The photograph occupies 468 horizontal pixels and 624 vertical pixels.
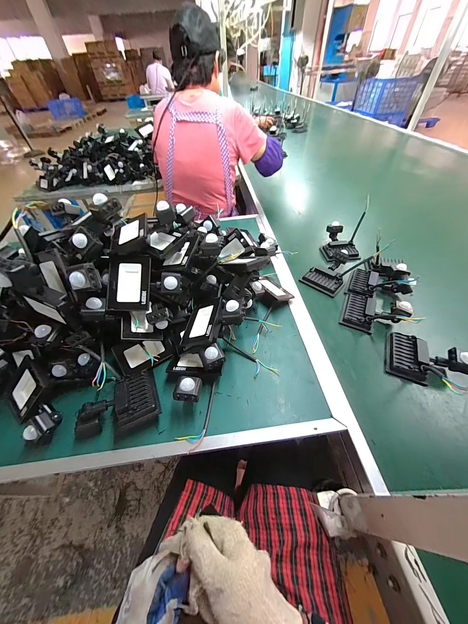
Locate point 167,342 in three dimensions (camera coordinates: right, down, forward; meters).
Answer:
(-0.146, 0.066, 0.471)

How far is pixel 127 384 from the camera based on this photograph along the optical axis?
15.86 inches

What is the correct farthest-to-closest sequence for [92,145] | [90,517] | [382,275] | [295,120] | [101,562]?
[295,120] → [92,145] → [90,517] → [101,562] → [382,275]

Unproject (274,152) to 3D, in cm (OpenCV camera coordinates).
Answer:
(16.3, -64.1, 86.6)

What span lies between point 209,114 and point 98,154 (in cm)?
81.4

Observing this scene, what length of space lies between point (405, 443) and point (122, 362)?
21.49 inches

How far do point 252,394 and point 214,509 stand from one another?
0.221 meters

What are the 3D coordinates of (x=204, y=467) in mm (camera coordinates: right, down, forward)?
(-66, 345, 478)

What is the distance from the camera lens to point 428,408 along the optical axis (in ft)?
1.314

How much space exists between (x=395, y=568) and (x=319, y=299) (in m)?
0.477

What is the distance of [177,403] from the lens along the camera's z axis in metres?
0.409

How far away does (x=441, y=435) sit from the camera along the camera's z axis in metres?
0.373

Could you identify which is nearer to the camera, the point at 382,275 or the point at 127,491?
the point at 382,275

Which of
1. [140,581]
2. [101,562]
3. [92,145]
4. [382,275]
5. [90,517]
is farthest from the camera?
[92,145]

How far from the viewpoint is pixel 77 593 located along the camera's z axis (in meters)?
0.730

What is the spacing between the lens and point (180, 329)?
47.5 centimetres

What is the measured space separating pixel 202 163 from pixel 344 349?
0.770 m

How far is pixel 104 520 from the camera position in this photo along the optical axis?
2.788ft

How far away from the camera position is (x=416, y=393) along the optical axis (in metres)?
0.419

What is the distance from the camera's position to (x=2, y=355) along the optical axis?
38.2cm

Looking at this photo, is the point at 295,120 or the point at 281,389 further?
the point at 295,120

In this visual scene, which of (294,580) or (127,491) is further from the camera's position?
(127,491)

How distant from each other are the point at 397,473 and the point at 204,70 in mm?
1209
